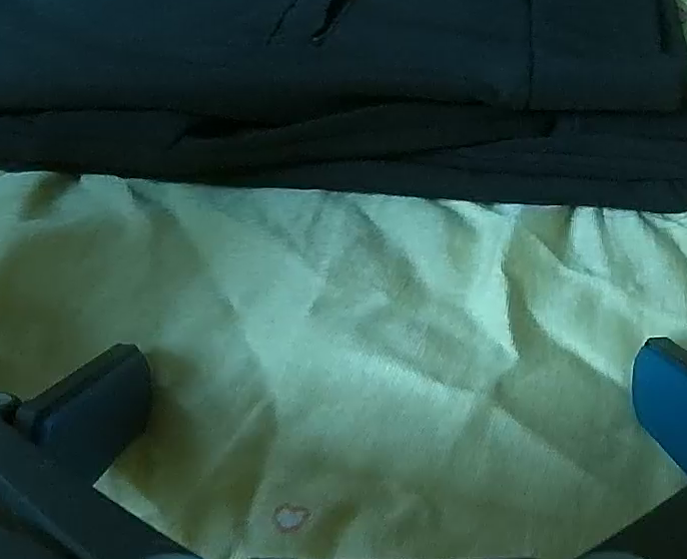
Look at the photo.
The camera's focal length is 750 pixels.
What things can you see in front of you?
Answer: Dark folded fabric, wrinkled pale yellowish cloth, gripper fingers
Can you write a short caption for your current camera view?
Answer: A wrist camera looks at dark fabric lying along a wrinkled, pale cloth.
The spot at pixel (541, 271) and the point at (283, 48): which one is nearer to the camera?
Answer: the spot at pixel (541, 271)
Given 9 cm, is the spot at pixel (645, 1) nearer the camera than that? Write 1 for yes and 0 for no.
Answer: 0
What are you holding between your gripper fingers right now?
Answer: Nothing; the gripper is open
Quick sanity check: the spot at pixel (58, 120) more than 9 cm out from the camera? Write 1 for yes and 0 for no.
Answer: 1
